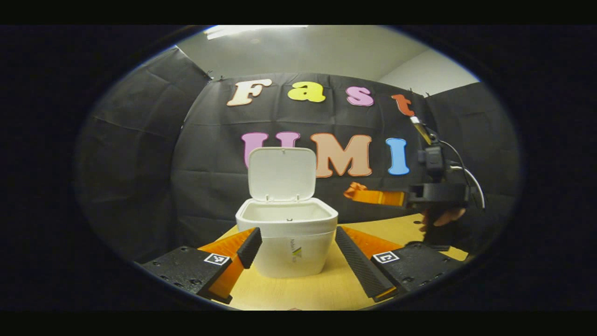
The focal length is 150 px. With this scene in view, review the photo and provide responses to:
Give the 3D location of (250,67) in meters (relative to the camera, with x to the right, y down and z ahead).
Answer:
(-0.740, -1.776, 1.653)

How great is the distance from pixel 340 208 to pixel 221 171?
0.721 meters

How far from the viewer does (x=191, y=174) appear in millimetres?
730

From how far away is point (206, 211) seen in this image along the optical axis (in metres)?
0.739

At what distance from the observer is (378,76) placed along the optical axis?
1667 millimetres

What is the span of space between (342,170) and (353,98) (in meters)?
0.548

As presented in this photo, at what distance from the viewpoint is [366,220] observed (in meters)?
0.786

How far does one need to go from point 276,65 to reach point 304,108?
5.516 ft

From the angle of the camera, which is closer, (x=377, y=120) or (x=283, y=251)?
(x=283, y=251)

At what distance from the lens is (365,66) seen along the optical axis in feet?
5.014

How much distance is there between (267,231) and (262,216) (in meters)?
0.190

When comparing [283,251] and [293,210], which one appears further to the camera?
[293,210]

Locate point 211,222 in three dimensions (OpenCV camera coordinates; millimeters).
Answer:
(-542, 375, 742)

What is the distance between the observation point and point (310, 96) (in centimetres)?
80.8

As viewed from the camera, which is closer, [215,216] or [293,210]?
[293,210]

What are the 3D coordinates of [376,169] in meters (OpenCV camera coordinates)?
(0.450, -0.003, 0.765)

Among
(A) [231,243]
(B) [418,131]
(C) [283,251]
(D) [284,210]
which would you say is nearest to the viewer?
(A) [231,243]

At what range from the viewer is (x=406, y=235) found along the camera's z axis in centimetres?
51.8

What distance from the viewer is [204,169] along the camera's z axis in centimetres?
74.3

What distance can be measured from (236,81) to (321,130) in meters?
0.750

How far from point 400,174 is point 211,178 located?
1129mm

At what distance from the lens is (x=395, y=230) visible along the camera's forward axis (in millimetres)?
600

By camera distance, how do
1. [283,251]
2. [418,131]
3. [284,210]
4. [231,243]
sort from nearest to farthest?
[231,243] < [283,251] < [284,210] < [418,131]
